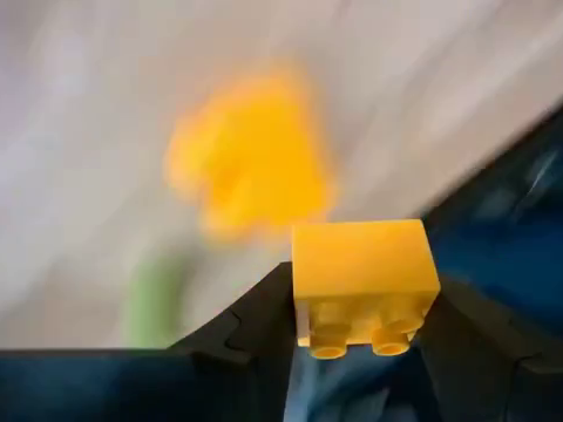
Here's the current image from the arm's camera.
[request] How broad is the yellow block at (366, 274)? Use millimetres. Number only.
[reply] 32
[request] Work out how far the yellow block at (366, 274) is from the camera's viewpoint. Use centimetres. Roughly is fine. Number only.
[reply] 8
